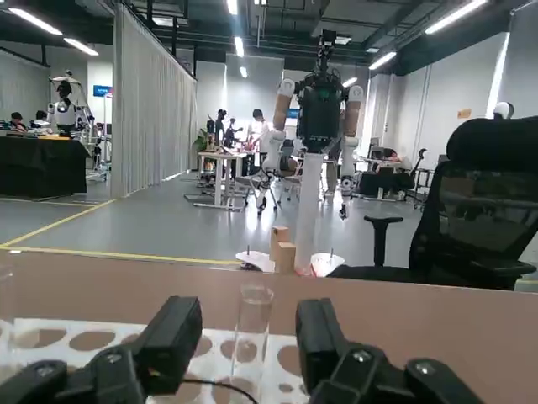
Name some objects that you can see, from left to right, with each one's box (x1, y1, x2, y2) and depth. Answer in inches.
- black cloth covered table: [0, 136, 90, 198], 149.6 in
- white curtain: [0, 50, 50, 125], 228.7 in
- black and white robot: [47, 71, 94, 137], 195.6 in
- white curtain: [112, 2, 196, 198], 220.9 in
- white standing desk: [193, 152, 247, 210], 170.3 in
- green potted plant: [193, 129, 209, 171], 295.3 in
- black and white robot: [262, 30, 364, 273], 74.0 in
- brown cardboard box: [275, 242, 296, 274], 73.4 in
- black office chair: [330, 117, 538, 290], 51.7 in
- black cloth covered table: [358, 167, 414, 198], 252.1 in

